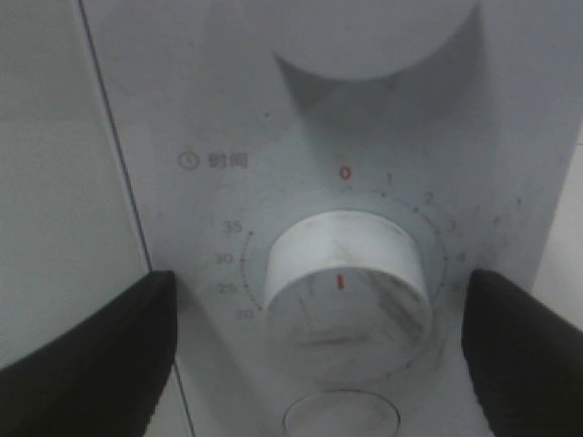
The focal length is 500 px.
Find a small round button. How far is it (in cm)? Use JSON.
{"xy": [338, 419], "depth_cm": 15.2}
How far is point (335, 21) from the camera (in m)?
0.072
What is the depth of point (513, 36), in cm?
9.0
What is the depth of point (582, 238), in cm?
30.1
